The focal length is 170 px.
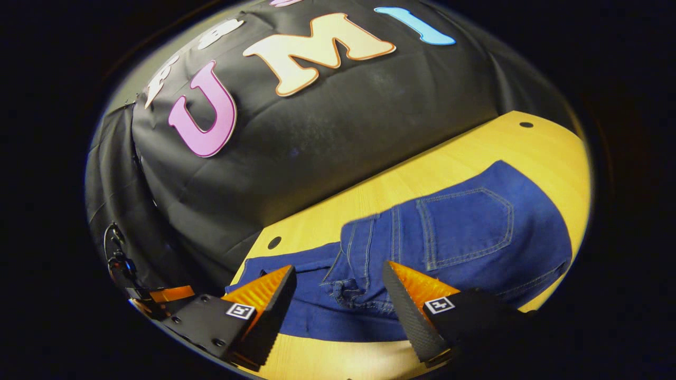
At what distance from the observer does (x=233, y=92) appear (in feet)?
1.080

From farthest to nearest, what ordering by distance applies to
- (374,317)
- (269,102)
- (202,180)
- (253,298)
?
(202,180) → (269,102) → (374,317) → (253,298)

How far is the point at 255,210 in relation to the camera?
56.3 cm

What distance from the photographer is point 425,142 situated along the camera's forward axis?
42.3 centimetres

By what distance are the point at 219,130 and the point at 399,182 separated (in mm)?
539

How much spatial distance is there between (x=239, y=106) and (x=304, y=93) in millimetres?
195

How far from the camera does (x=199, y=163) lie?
0.442 m

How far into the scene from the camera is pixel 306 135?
1.373ft

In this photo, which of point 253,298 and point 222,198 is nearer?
point 253,298

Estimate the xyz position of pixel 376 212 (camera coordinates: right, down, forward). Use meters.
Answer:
(0.079, 0.044, 0.351)

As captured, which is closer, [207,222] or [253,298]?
[253,298]

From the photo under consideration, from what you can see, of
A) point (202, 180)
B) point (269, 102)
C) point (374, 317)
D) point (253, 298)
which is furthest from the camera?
point (202, 180)

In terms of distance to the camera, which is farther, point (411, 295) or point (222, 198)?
point (222, 198)

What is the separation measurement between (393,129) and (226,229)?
769 mm

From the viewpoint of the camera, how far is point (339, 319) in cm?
15.1

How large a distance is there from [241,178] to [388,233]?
0.488 meters

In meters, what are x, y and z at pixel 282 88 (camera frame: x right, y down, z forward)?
(-0.147, -0.313, 0.344)

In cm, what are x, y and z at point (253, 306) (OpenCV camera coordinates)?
(-5.0, 7.5, 6.8)

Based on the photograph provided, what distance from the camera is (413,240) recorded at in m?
0.183

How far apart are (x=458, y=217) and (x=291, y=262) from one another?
318 mm

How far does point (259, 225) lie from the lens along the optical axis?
60.2 cm

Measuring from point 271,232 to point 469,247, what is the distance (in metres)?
0.586

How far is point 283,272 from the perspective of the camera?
0.409 feet
